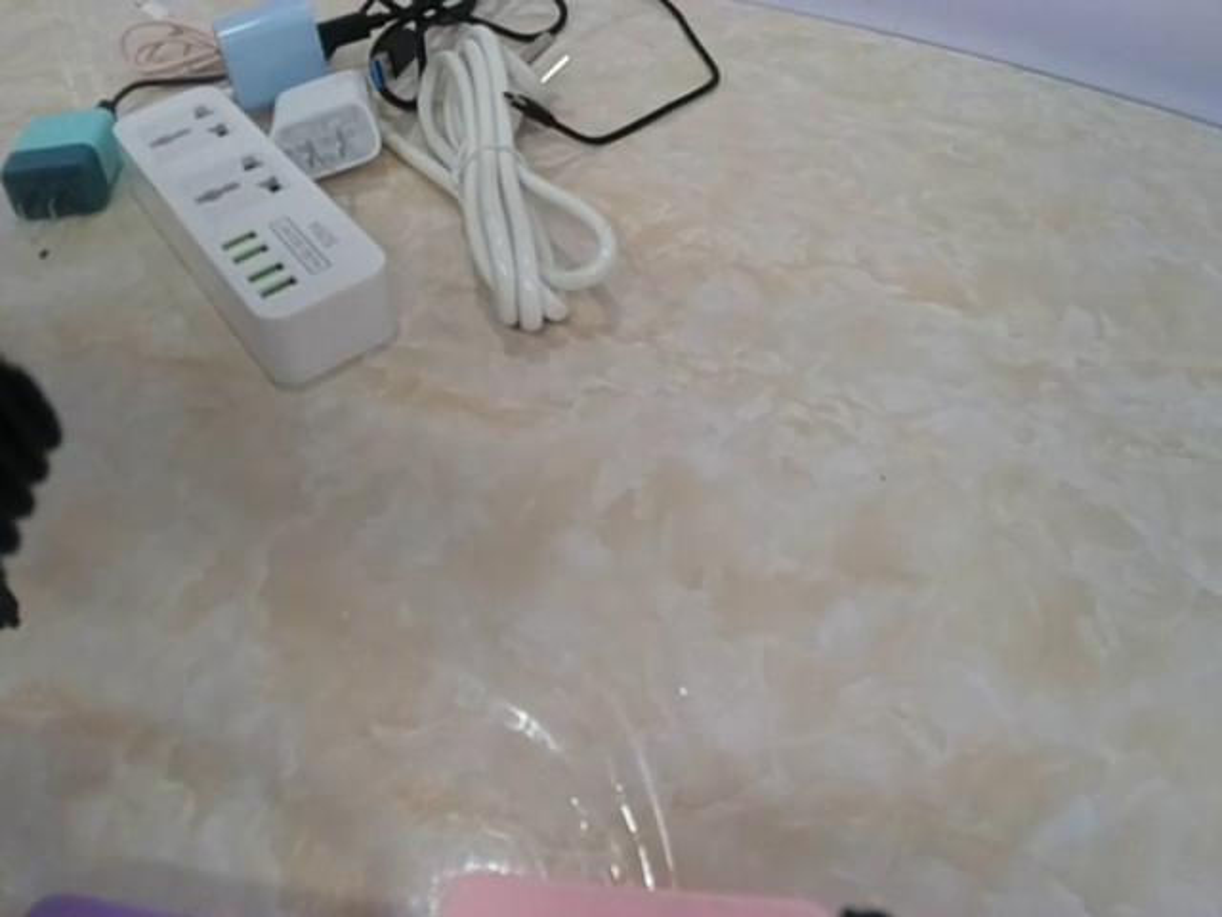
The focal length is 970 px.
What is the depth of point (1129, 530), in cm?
29.2
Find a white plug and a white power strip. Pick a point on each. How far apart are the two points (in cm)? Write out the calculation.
White plug: pixel (325, 125), depth: about 36.3 cm
White power strip: pixel (281, 262), depth: about 31.1 cm
Gap across the image: about 6.6 cm
Depth gap = 36.3 - 31.1 = 5.2 cm
Distance = sqrt(gap across the image^2 + depth gap^2) = sqrt(6.6^2 + 5.2^2) = 8.4 cm
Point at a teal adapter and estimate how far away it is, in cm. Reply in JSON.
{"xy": [62, 170], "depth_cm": 35.9}
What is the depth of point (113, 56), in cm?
46.2
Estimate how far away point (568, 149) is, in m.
0.407
